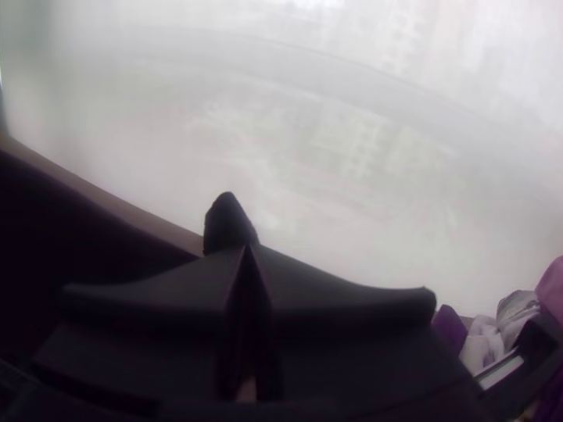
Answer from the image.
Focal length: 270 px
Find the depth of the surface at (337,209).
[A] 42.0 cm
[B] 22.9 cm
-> [A]
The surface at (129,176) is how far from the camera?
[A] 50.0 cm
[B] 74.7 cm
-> [A]
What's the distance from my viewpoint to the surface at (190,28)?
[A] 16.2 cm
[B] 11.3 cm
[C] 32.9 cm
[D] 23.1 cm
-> [C]
